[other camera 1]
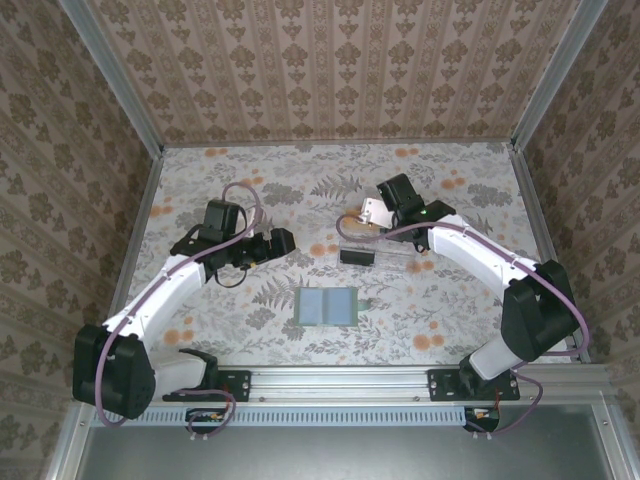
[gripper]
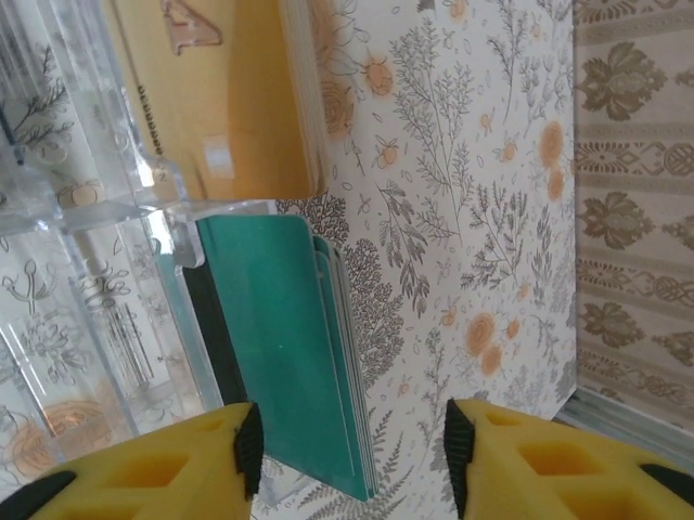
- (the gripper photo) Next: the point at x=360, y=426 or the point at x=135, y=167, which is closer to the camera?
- Should be the point at x=360, y=426.
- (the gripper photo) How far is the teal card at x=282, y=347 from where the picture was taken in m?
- Depth: 0.12 m.
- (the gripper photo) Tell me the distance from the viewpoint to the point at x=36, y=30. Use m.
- That's 0.15 m.
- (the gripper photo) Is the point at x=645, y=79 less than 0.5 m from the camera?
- Yes.
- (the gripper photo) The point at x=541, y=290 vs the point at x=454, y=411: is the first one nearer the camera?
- No.
